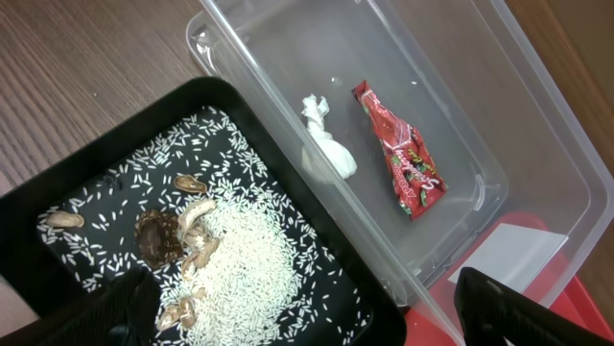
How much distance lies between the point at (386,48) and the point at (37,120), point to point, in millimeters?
304 millimeters.
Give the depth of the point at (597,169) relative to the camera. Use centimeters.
24.2 centimeters.
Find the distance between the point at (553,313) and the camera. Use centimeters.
6.5 centimeters.
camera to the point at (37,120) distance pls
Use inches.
9.0 inches.
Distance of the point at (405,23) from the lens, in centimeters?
30.6 centimeters.
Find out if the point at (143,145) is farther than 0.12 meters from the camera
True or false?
True.
